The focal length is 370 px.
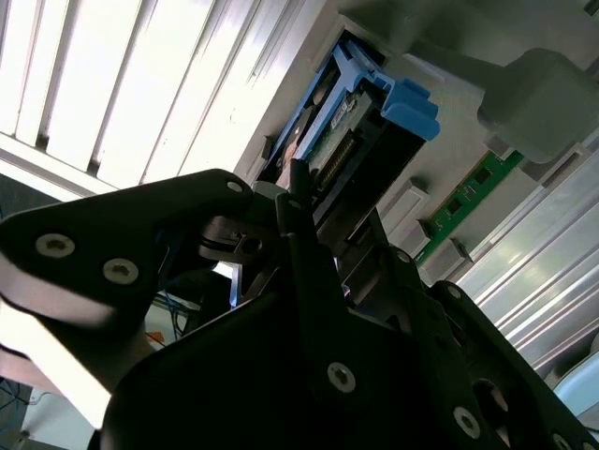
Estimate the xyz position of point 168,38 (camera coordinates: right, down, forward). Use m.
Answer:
(-0.086, -0.122, 0.243)

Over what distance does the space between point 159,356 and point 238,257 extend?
0.173 ft

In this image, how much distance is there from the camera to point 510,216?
30.3 centimetres

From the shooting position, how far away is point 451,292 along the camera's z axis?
12.0 centimetres

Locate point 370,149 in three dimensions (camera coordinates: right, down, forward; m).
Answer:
(0.023, -0.024, 0.120)

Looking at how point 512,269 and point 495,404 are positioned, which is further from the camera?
point 512,269

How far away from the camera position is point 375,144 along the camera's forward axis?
4.68 inches

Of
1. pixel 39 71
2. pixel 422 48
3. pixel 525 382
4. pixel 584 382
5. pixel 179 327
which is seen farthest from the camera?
pixel 179 327

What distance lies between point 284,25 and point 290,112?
0.06 m

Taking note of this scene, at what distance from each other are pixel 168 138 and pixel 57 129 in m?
0.08

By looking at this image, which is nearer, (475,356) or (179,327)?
(475,356)

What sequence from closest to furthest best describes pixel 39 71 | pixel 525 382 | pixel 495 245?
pixel 525 382 → pixel 39 71 → pixel 495 245

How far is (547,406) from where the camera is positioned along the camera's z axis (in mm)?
89

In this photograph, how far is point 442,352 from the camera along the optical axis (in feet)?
0.28

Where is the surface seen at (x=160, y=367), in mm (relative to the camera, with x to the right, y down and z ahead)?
(-23, 24, 62)

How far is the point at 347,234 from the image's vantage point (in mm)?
135

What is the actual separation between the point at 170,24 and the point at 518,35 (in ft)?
0.73

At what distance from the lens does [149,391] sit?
0.06 metres

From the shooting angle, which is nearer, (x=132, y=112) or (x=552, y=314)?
(x=132, y=112)

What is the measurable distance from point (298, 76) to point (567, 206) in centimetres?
24.1

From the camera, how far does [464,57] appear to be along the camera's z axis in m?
0.17

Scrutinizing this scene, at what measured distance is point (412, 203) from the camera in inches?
11.08

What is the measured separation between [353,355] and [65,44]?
28.2cm
